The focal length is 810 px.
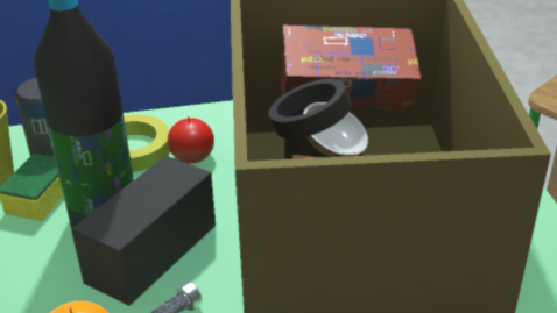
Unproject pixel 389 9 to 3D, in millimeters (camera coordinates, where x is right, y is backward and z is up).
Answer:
(150, -1093, 197)

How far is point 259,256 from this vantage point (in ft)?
2.68

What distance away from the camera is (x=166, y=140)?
3.760ft

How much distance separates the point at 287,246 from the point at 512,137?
0.26m

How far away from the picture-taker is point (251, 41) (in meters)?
1.11

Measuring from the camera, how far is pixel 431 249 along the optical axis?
825 millimetres

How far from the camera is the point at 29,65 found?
1450 millimetres

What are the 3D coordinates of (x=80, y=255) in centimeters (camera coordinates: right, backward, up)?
(-22.3, -91.5, -11.2)

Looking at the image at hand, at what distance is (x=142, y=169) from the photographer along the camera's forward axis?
3.700 feet

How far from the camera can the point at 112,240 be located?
34.60 inches

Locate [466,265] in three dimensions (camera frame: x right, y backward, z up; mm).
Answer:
(197, -841, -115)

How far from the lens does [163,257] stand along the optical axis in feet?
3.10

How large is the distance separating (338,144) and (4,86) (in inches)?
28.84

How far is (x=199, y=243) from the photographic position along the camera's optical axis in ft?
3.28
